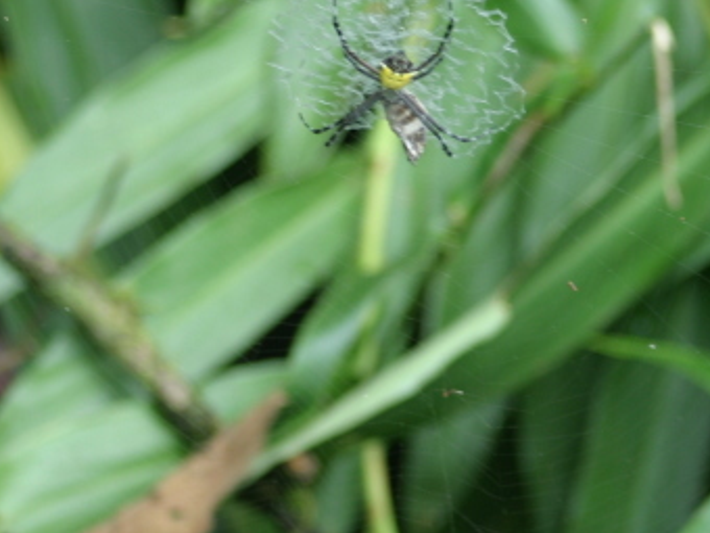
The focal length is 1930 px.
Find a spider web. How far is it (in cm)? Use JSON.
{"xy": [399, 30], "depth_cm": 38.3}
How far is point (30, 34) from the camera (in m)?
0.38
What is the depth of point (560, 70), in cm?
33.5
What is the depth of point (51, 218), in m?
0.35
